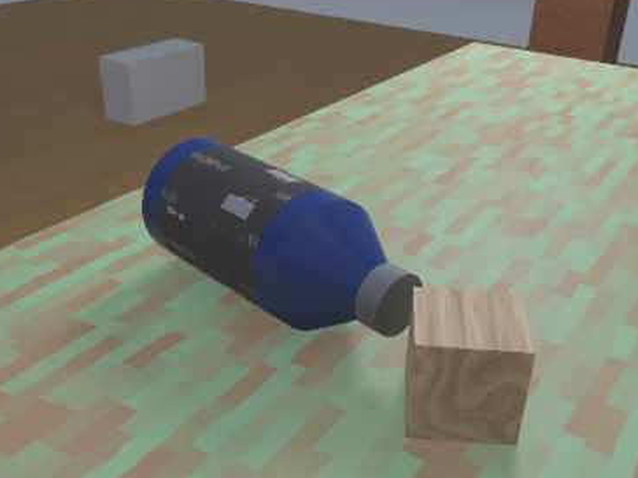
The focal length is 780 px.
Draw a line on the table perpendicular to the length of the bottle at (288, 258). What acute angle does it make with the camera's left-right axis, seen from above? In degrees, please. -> 43
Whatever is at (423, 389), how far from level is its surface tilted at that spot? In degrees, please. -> 90
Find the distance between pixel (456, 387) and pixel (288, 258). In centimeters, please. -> 9.5
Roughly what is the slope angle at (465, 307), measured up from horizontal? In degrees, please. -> 0
